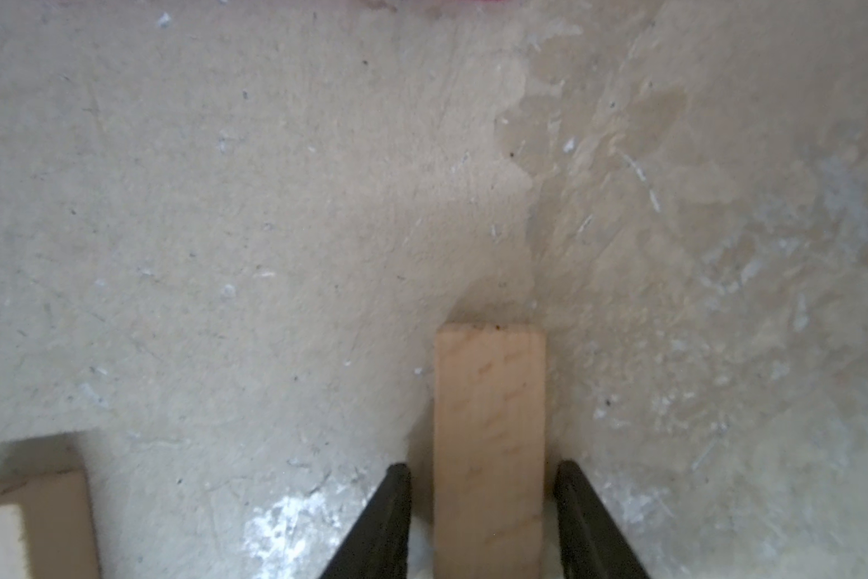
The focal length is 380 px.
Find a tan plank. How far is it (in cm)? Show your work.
Pixel: (488, 358)
Opposite edges: (433, 466), (543, 468)
Apparent span = sqrt((543 - 433)^2 + (468 - 466)^2) = 110 px
Physical span ≈ 2.4 cm
Distance = focal length * physical span / apparent span = 380 * 2.4 / 110 = 8.3 cm
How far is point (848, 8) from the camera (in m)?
0.097
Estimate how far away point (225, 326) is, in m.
0.097
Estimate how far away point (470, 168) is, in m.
0.097
